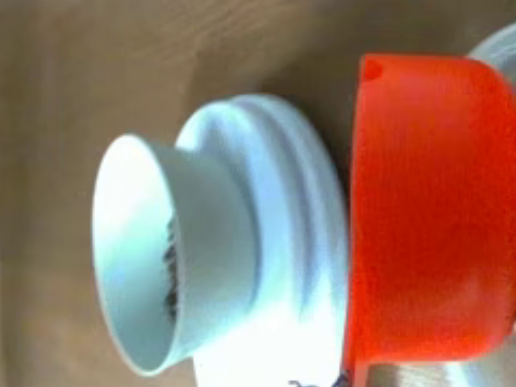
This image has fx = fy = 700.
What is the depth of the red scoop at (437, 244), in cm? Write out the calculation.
Real span ≈ 5.4 cm
Endpoints: (434, 360), (444, 57)
Span in pixels = √((444 − 434)² + (360 − 57)²) = 303 px
Depth = focal length × real span / span in pixels = 700 × 5.4 / 303 = 12.5 cm
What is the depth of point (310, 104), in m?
0.374
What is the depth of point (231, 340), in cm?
38.5
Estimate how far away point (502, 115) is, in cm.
12.2
